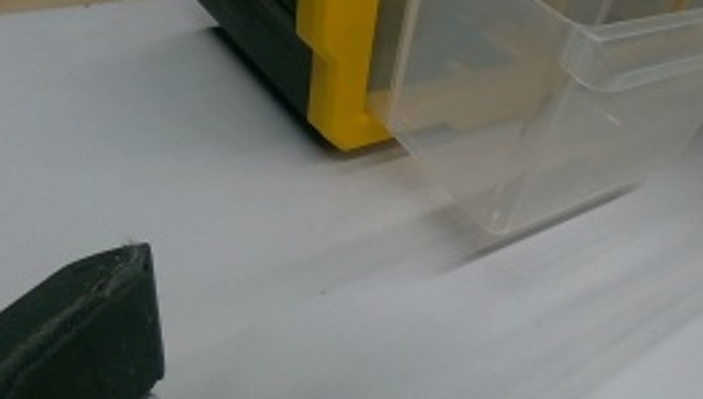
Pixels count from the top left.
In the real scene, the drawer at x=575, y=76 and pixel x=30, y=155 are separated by 214 mm, point to point.
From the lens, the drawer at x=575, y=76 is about 155 mm away.
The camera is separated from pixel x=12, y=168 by 243 mm.
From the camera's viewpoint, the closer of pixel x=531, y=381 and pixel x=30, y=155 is pixel x=531, y=381.
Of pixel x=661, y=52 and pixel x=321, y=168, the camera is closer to pixel x=661, y=52.
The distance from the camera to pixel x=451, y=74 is 203 mm.
